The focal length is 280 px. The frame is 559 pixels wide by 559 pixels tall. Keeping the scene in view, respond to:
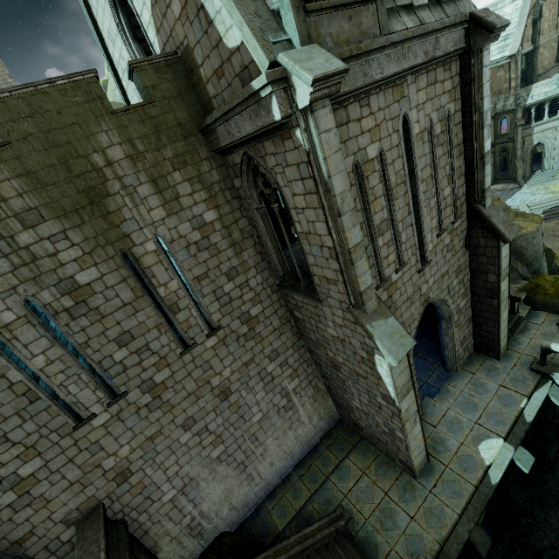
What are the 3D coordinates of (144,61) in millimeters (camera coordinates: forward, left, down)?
(6793, 3280, -5296)

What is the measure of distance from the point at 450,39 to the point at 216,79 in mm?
6397

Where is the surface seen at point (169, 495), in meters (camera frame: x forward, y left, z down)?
(9.06, 3.58, 7.01)

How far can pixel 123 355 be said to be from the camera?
787 centimetres

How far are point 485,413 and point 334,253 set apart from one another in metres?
9.90

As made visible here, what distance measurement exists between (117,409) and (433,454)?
1097 centimetres

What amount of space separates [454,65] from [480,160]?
2.96 metres

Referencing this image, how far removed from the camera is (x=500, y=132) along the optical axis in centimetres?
3566

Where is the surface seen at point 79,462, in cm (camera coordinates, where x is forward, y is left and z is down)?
(770, 549, 504)

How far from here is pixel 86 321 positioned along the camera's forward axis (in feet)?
23.7

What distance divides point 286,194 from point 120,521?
10.6 metres

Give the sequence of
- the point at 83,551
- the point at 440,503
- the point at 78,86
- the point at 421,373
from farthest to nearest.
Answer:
the point at 421,373, the point at 440,503, the point at 83,551, the point at 78,86

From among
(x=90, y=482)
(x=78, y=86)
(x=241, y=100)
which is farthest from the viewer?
(x=90, y=482)

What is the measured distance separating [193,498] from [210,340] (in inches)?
216

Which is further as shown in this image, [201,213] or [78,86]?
[201,213]

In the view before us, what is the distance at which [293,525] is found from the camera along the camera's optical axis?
10039 millimetres

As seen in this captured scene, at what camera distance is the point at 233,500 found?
33.9ft

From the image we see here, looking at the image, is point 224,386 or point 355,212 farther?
point 224,386

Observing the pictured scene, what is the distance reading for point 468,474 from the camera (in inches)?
375

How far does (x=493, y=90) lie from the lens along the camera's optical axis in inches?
1373

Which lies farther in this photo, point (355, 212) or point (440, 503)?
point (440, 503)

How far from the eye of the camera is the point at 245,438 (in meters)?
10.4

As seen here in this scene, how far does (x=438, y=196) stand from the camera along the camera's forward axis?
9055 mm
